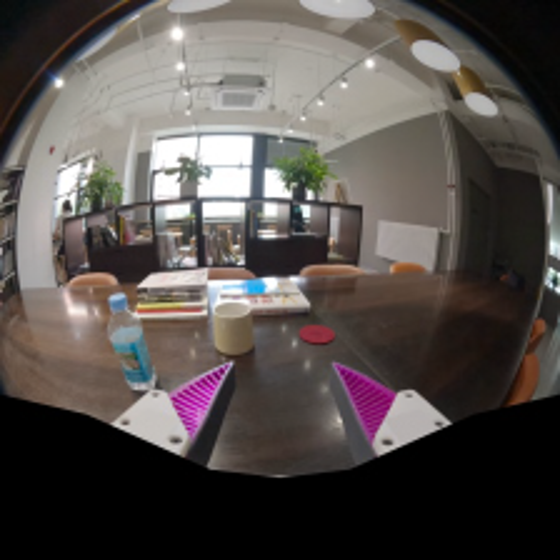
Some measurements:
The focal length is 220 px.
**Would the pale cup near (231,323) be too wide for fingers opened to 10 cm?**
No

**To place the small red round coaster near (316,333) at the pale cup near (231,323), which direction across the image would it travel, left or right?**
Left

